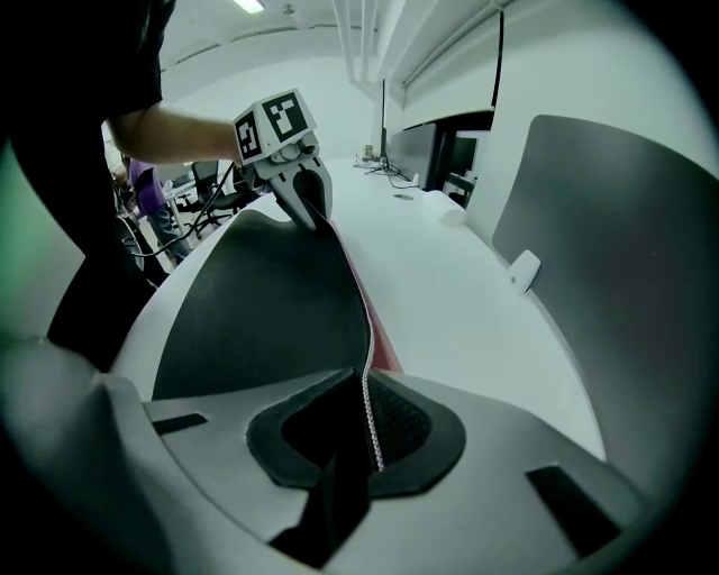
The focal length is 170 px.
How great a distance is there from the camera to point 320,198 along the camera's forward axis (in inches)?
9.76

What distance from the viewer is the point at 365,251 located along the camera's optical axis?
0.845 feet

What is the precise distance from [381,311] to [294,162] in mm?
231

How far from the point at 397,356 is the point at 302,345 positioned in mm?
82

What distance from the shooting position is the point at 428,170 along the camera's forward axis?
1.698ft

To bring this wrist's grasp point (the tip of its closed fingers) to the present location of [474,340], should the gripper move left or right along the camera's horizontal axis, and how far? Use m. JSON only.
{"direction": "right", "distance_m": 0.121}

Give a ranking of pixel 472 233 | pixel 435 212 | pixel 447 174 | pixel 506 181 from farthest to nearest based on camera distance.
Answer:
pixel 447 174 → pixel 506 181 → pixel 435 212 → pixel 472 233

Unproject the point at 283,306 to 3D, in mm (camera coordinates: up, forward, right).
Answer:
(-20, 156, -77)

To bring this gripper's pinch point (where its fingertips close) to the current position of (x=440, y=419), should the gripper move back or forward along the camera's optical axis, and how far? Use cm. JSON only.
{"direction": "back", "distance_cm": 5.7}

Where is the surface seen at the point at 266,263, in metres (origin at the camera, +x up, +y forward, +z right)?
(0.027, 0.190, -0.116)

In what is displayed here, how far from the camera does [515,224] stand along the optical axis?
207mm

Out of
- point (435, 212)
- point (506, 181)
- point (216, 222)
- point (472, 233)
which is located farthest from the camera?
point (216, 222)

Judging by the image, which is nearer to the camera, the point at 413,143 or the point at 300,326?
the point at 300,326

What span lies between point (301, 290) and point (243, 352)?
0.272ft

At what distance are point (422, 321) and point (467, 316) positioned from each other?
57 mm

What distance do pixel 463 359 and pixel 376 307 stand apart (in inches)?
3.91

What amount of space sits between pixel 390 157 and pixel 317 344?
4.327 ft

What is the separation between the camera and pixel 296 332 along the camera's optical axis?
0.143 meters

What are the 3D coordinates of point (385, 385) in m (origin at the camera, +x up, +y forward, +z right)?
(-0.053, 0.082, 0.013)

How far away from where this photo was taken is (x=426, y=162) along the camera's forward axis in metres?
0.518

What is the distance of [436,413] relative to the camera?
54 mm

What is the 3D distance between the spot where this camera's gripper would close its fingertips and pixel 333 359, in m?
0.033

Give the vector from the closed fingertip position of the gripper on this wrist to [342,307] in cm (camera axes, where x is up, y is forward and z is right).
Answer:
(3.2, 5.6, -1.2)

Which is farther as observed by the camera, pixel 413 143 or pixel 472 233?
pixel 413 143

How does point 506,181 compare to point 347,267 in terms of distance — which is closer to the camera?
point 347,267

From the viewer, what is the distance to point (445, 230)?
0.336m

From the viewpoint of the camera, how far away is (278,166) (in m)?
0.183
